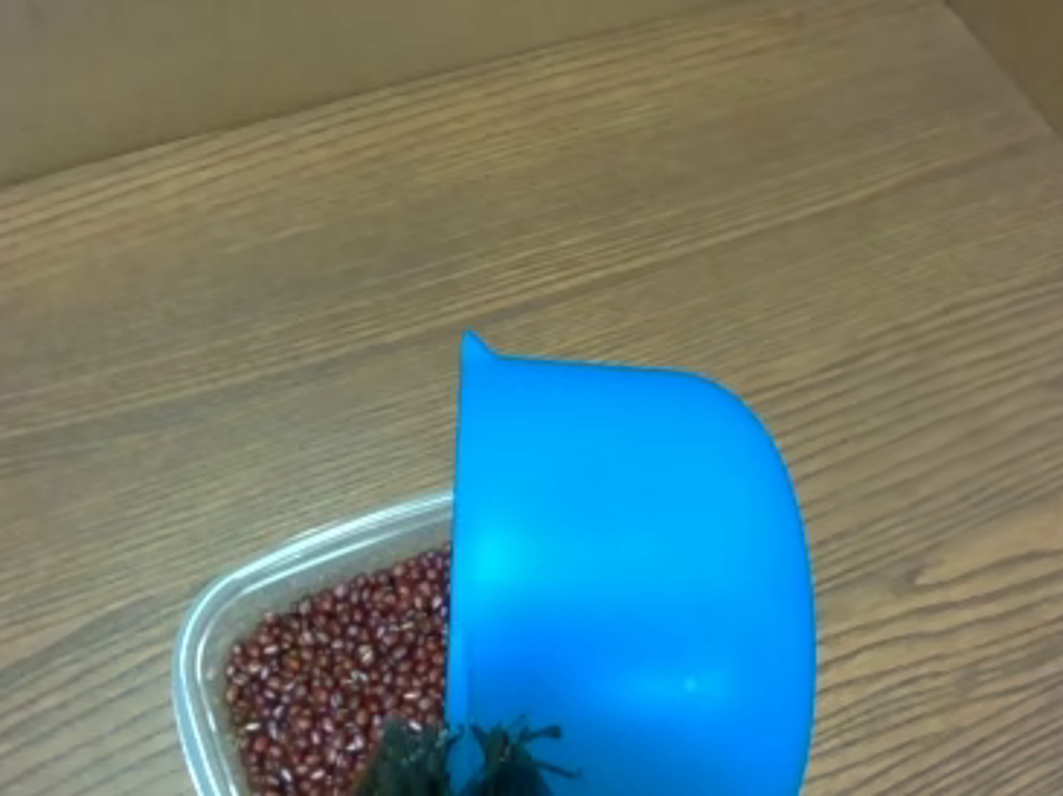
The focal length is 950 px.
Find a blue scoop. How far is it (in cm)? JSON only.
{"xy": [631, 547], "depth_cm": 9.6}
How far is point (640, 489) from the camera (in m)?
0.100
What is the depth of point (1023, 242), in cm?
54.1
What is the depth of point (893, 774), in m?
0.410
